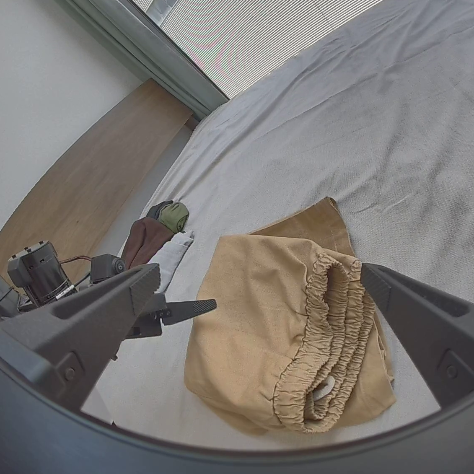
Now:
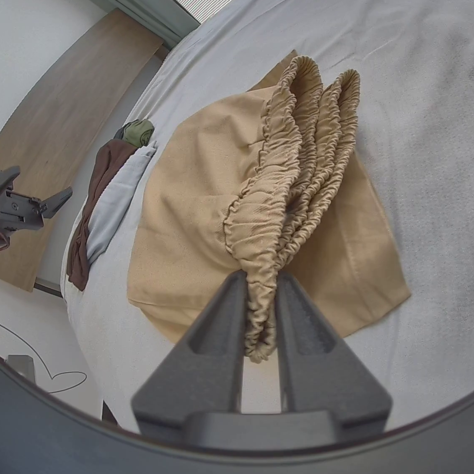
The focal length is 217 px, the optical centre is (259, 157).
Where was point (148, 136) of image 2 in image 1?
[184, 222]
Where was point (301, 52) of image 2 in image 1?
[331, 187]
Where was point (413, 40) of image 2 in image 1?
[424, 199]
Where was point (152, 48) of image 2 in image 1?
[182, 119]
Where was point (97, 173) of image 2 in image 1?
[131, 246]
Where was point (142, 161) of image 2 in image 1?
[179, 249]
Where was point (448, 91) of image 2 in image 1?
[444, 258]
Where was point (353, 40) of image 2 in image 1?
[376, 187]
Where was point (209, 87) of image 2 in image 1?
[245, 190]
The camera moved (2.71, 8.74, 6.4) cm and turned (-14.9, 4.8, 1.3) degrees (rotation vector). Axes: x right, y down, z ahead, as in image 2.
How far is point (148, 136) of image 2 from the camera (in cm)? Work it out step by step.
Match in image 1: (184, 222)
Lens distortion: too large to triangulate
Depth by eye ≈ 51.2 cm
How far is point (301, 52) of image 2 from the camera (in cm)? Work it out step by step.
Match in image 1: (331, 187)
Lens distortion: too large to triangulate
Depth by eye ≈ 25.1 cm
